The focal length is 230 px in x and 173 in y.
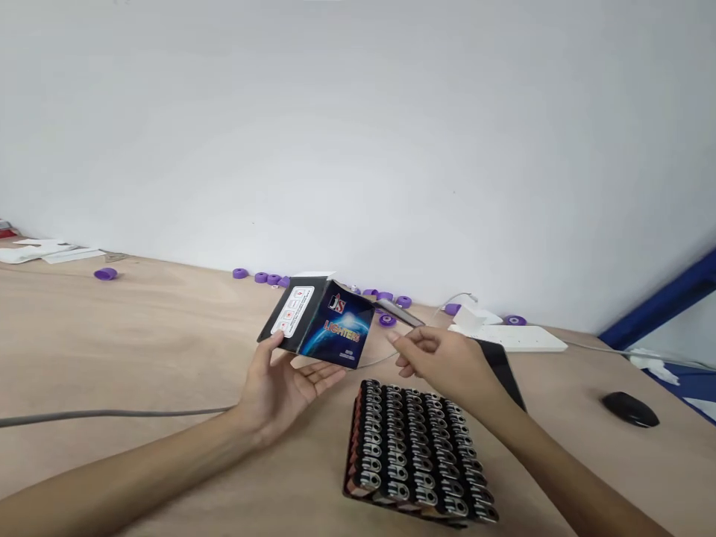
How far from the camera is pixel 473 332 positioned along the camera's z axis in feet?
1.747

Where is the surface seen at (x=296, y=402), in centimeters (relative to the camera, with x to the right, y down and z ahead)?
(-7.1, 20.1, 25.6)

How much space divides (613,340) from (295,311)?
81.7 centimetres

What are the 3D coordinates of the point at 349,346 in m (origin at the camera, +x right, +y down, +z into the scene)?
(-0.013, 0.138, 0.311)

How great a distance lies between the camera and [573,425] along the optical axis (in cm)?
38.6

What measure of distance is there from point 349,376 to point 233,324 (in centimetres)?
27.1

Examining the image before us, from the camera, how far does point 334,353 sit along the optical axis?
0.283m

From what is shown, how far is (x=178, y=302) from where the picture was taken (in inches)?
19.51

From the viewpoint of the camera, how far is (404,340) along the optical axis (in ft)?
0.882

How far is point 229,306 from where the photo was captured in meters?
0.512

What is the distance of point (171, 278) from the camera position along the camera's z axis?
57.5cm

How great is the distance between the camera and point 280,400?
246 millimetres

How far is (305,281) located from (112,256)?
790 mm

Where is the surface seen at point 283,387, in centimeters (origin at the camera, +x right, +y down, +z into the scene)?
(-9.0, 18.6, 26.5)

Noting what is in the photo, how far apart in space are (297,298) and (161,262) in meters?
0.659

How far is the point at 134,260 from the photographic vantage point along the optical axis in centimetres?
64.2

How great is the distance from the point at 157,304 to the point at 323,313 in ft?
1.549
